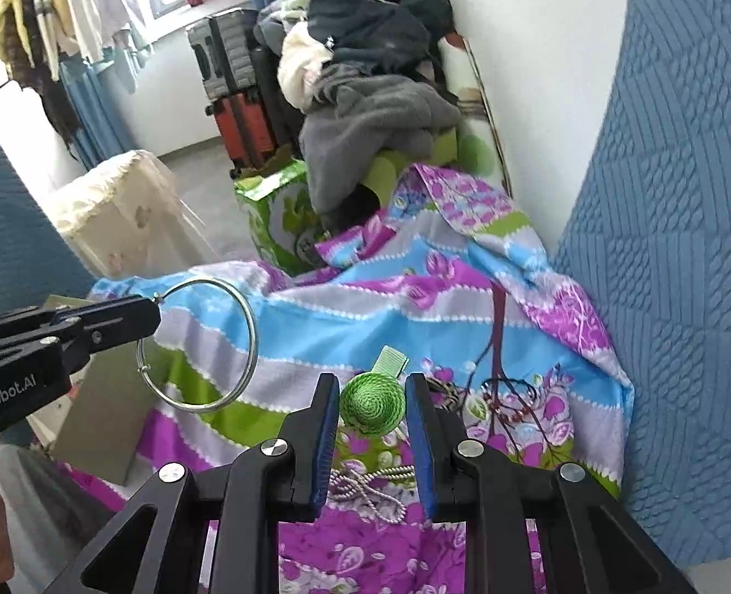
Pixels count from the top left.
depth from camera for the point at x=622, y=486 about 187 millimetres
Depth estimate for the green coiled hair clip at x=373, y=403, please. about 114 millimetres
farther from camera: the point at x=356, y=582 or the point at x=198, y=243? the point at x=198, y=243
